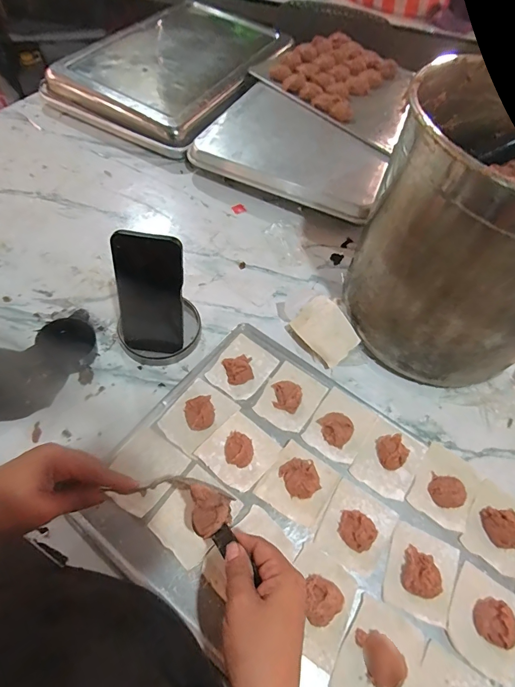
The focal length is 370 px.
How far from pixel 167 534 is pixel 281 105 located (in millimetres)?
859

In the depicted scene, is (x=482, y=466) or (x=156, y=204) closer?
(x=482, y=466)

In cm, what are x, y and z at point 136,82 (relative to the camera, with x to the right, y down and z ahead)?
(-28.4, -61.2, 87.1)

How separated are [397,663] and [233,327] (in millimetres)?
422

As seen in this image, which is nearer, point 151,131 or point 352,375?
point 352,375

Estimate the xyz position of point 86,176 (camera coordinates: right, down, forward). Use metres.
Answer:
(-0.342, -0.334, 0.742)

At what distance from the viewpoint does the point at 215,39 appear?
109.3 cm

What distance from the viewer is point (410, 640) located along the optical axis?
371 mm

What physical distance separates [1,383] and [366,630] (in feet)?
1.618

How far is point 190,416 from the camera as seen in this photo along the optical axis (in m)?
0.456

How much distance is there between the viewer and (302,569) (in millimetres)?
396

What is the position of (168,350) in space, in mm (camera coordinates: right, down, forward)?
(-125, 9, 522)

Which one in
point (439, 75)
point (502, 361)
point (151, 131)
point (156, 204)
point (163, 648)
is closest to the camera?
point (163, 648)

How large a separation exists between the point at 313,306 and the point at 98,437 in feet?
1.131

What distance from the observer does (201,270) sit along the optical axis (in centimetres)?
62.9

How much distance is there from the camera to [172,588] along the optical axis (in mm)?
377

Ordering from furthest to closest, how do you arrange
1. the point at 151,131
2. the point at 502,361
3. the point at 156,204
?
the point at 151,131 → the point at 156,204 → the point at 502,361

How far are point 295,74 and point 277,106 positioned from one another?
0.433ft

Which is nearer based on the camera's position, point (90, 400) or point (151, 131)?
point (90, 400)

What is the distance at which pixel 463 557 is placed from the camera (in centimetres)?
41.8

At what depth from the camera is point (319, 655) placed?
35.9 cm

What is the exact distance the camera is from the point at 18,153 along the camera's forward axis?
745mm

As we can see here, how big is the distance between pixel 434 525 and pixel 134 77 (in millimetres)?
1067
